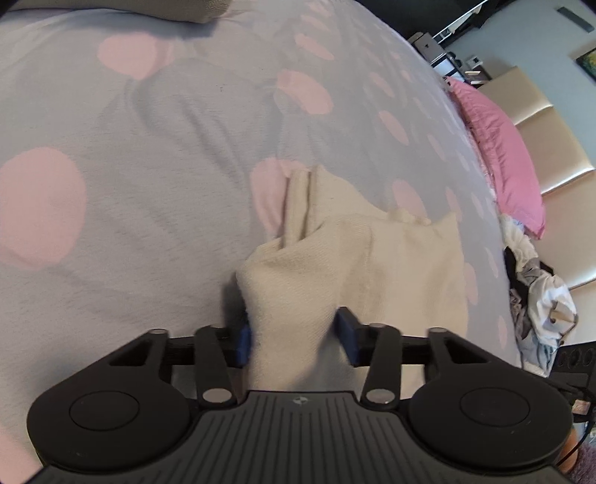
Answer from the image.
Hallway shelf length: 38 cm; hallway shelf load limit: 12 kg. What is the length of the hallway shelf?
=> The hallway shelf is 38 cm long.
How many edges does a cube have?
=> A cube has 12 edges.
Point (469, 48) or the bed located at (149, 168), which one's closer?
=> The bed located at (149, 168)
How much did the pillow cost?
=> Can't tell from the photo.
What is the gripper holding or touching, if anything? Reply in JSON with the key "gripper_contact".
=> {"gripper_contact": "cream fabric"}
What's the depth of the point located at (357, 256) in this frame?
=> 0.175m
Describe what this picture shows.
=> A black gripper is over a bed with a polka-dot cover, with a piece of cream fabric between its jaws and a pillow and some crumpled cloth further back.
